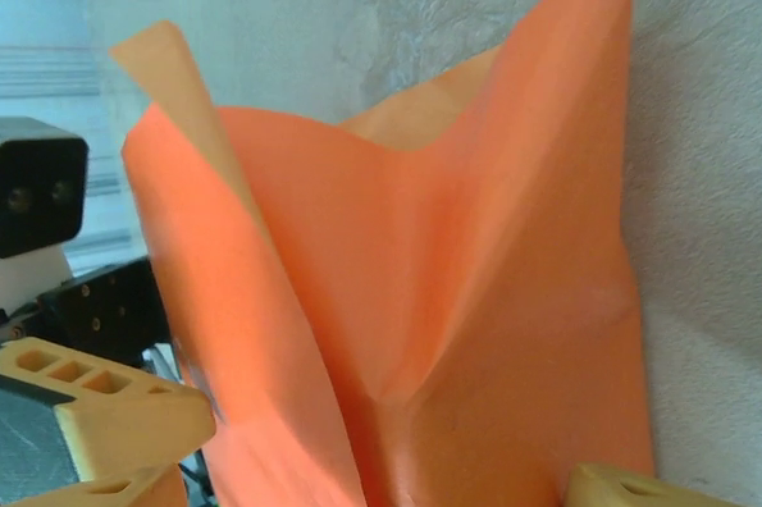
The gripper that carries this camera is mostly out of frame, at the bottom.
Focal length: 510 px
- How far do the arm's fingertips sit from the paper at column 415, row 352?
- 0.028 meters
